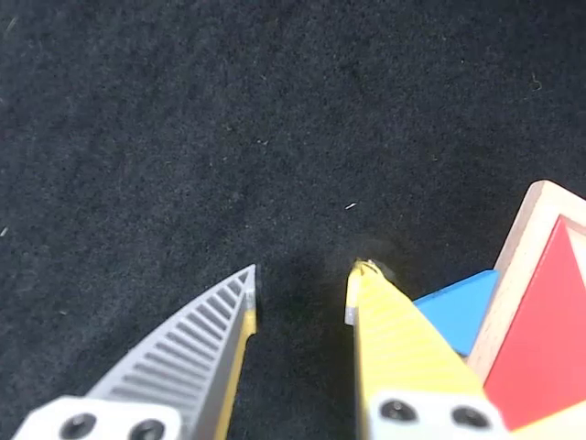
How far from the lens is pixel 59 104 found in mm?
148

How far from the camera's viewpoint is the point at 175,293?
0.487 feet

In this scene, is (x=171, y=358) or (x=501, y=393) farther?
(x=501, y=393)

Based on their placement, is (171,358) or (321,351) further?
(321,351)

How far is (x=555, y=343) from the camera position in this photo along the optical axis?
15.6 cm

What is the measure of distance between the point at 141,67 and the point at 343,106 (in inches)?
2.99

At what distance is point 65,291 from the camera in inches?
5.70

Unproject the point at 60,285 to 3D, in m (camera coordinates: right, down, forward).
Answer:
(-0.077, 0.025, 0.145)

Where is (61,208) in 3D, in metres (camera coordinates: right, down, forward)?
(-0.077, -0.002, 0.146)

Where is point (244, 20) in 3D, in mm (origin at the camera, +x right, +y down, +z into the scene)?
(-15, -73, 158)

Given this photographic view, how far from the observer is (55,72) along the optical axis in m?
0.148

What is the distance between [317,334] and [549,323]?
0.287 feet

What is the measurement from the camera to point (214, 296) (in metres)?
0.119

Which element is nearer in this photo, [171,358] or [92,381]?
[171,358]

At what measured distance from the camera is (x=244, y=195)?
153 mm

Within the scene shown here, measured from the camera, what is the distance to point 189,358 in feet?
0.309

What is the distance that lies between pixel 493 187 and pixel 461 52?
0.055 meters

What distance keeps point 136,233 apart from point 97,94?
5.1 centimetres

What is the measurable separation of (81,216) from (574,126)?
0.637 ft

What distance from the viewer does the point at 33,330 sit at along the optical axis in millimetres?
143

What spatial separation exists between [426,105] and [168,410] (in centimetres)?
14.0
